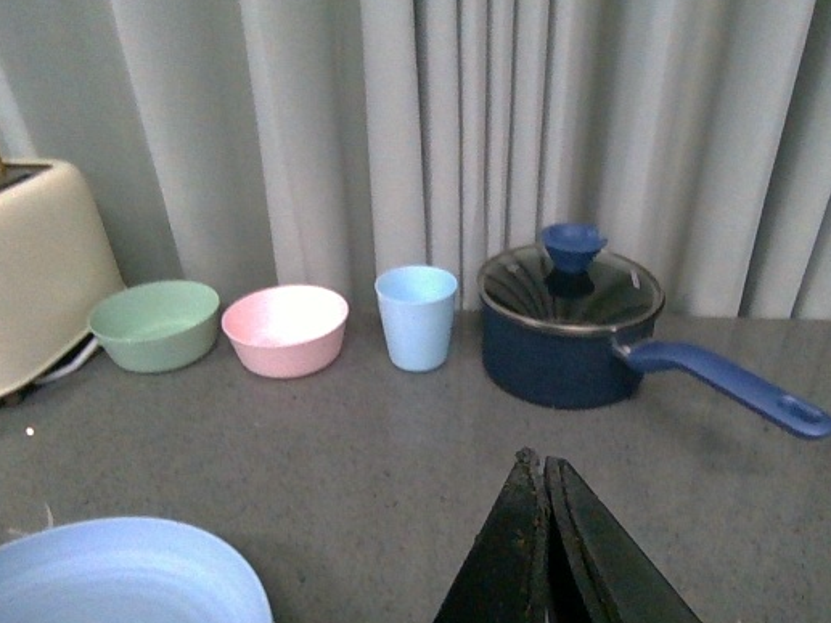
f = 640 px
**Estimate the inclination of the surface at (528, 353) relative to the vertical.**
About 2°

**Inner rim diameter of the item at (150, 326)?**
About 119 mm

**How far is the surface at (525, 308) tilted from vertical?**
About 88°

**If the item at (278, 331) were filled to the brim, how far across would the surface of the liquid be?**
About 116 mm

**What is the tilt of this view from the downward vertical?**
About 61°

